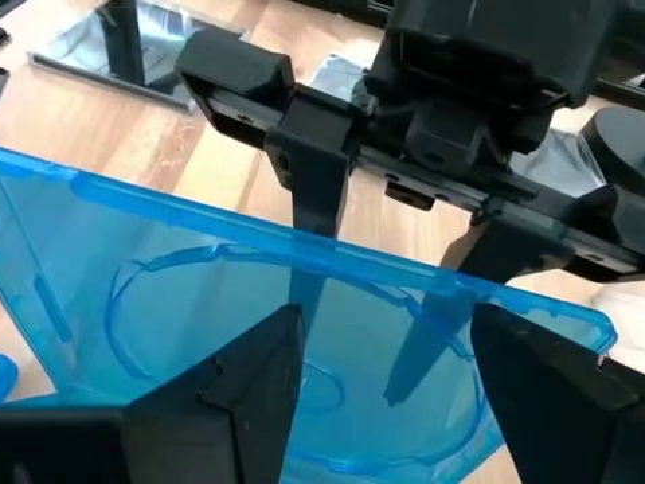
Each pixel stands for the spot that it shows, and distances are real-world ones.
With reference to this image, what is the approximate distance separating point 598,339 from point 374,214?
21.9 cm

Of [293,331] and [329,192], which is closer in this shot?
[293,331]

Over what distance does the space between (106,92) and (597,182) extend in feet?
1.42

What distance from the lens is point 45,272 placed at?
0.13 meters

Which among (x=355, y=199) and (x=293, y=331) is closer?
(x=293, y=331)

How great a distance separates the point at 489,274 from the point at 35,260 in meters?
0.14

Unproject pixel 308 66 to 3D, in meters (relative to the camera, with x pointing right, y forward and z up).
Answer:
(-0.013, 0.424, 0.169)

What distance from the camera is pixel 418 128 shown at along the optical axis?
0.446ft

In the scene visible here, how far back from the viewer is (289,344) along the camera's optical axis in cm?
8.8

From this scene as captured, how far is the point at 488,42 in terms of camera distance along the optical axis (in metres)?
0.10

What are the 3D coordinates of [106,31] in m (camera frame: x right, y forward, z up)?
(-0.182, 0.379, 0.178)

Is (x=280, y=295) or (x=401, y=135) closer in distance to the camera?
(x=280, y=295)

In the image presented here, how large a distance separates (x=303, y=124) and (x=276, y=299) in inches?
2.38

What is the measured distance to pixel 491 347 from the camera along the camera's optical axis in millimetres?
94

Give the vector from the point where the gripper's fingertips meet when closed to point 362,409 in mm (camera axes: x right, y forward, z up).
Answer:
(-4, 33, -35)

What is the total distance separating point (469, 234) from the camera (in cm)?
14.8

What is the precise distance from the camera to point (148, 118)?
1.072 ft

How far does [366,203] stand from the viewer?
0.32 meters

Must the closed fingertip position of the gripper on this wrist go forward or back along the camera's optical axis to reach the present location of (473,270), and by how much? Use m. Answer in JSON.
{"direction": "forward", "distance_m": 0.037}

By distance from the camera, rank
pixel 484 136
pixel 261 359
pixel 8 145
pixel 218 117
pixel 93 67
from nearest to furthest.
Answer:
pixel 261 359 → pixel 484 136 → pixel 218 117 → pixel 8 145 → pixel 93 67

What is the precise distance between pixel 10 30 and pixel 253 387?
0.42 meters

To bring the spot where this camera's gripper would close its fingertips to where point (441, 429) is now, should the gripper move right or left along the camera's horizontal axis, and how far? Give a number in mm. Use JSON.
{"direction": "right", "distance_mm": 22}

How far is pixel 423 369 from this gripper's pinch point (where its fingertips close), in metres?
0.03

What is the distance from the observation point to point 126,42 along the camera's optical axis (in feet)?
1.23

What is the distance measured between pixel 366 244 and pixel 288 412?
21.2 cm

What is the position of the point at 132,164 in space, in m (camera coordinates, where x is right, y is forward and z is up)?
(-0.125, 0.296, 0.051)

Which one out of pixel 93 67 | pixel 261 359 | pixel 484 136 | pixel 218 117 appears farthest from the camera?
pixel 93 67
